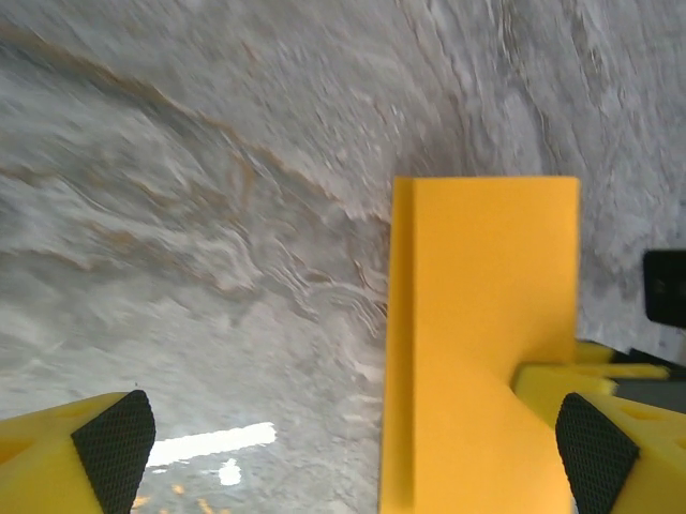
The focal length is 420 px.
From the fingertips, the distance to the shared orange paper at (482, 321) comes to 12.8 cm.
